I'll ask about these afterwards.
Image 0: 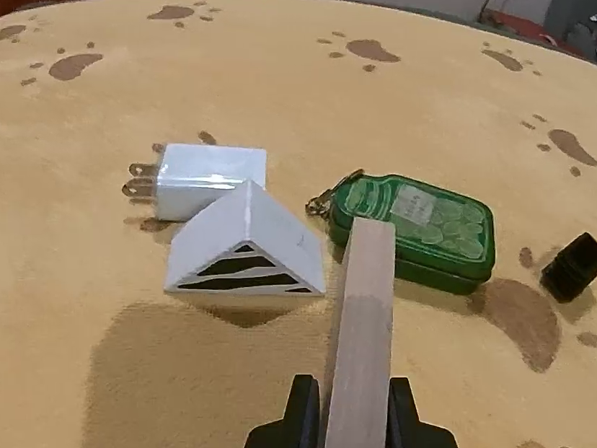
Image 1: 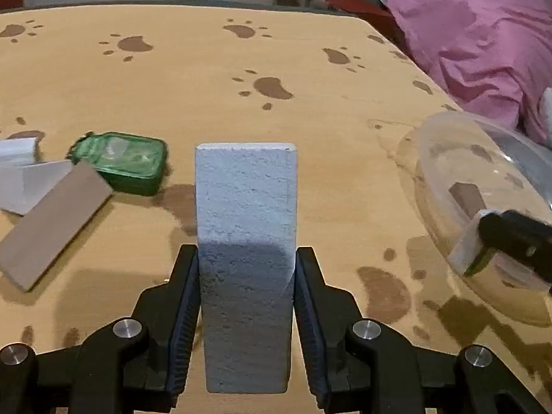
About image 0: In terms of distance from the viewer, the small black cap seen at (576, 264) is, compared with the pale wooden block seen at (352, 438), farther.
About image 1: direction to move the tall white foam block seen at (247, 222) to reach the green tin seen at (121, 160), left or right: left
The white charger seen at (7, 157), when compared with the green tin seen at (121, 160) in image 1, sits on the left.
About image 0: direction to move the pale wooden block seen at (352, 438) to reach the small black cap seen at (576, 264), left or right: right
